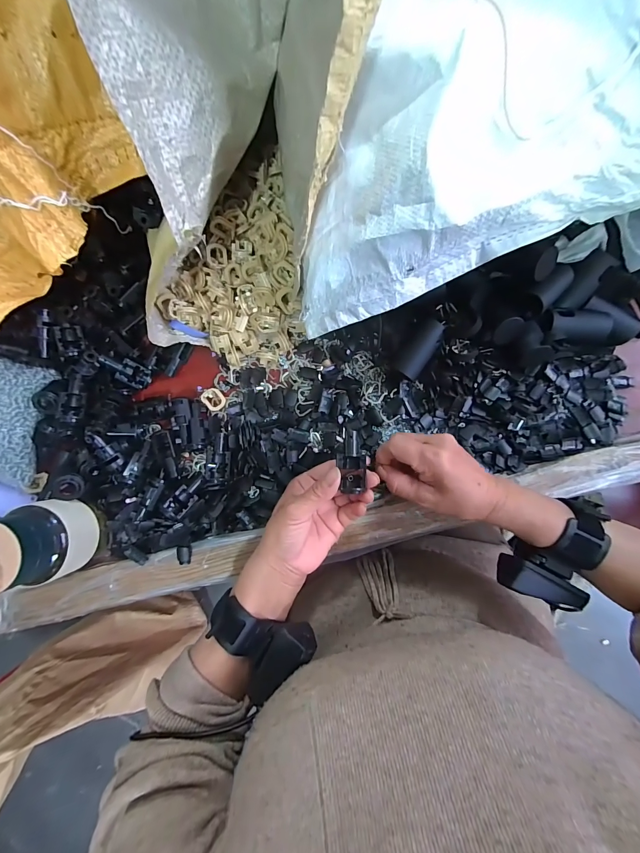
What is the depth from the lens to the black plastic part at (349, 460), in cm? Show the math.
Edge pixels: (351, 428), (351, 495)
Real size across the line of sight ≈ 5.8 cm
Apparent size = 495 - 428 = 67 px
Focal length ≈ 330 px
Distance = focal length * real size / apparent size = 330 * 5.8 / 67 = 28.6 cm
